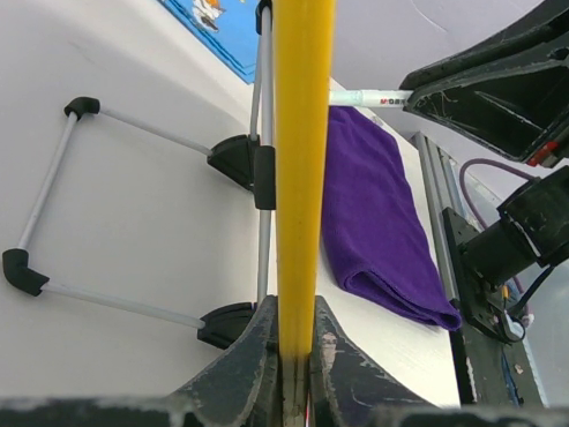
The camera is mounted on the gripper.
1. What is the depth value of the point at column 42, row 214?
About 26.7 centimetres
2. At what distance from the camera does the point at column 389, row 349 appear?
About 38.6 centimetres
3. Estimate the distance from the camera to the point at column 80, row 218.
About 28.2 centimetres
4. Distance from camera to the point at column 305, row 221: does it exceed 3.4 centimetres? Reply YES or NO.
YES
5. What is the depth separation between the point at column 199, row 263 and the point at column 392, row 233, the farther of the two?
About 16.1 centimetres
